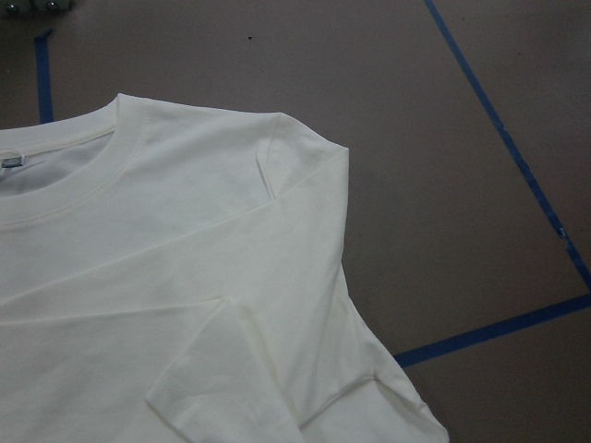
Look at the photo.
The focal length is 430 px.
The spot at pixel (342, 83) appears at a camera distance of 39.2 cm.
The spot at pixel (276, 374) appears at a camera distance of 30.1 cm.
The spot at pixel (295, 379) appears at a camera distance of 30.0 cm.
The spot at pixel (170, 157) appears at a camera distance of 35.2 cm.
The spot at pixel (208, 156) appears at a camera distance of 35.6 cm.
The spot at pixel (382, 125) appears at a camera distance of 38.0 cm.
